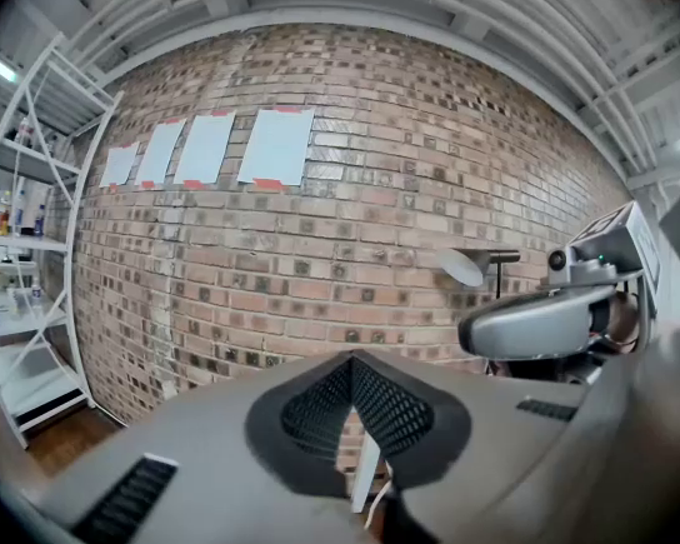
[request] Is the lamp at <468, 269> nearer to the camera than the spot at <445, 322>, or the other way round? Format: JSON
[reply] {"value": "lamp at <468, 269>"}
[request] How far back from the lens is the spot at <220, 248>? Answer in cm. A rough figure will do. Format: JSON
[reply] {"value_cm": 54}
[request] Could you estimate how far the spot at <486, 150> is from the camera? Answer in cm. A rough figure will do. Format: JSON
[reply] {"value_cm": 54}
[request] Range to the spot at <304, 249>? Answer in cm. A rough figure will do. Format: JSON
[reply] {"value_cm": 54}
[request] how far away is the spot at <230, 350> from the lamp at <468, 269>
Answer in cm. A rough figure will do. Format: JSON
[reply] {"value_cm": 74}
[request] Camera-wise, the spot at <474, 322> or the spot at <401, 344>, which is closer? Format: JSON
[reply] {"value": "spot at <474, 322>"}
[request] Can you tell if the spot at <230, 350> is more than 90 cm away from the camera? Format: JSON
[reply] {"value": false}
